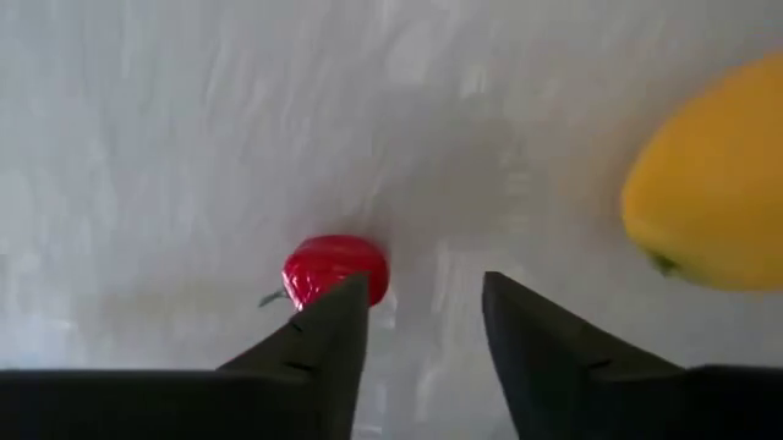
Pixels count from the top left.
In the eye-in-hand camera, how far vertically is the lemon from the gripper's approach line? Up by 3.0 cm
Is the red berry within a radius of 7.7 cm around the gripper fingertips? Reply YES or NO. YES
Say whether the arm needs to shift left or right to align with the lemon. Right
